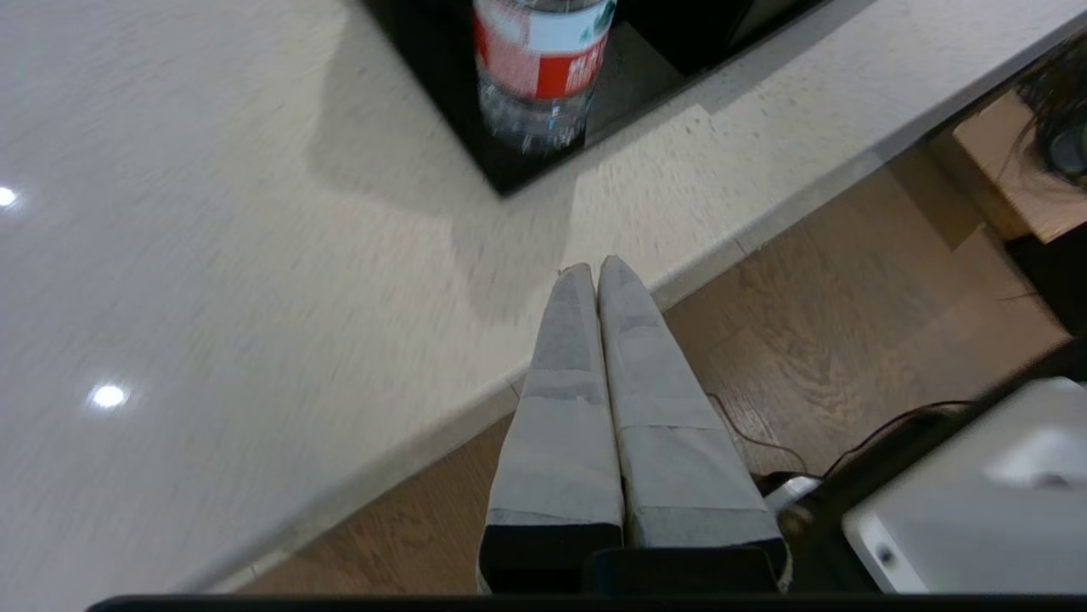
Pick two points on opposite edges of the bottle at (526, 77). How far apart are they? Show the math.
Real size ≈ 5.8 cm
Edges: (479, 77), (594, 77)
Apparent size = 594 − 479 = 115 px
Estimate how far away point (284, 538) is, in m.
0.291
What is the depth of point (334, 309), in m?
0.310
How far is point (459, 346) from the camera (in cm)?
31.2
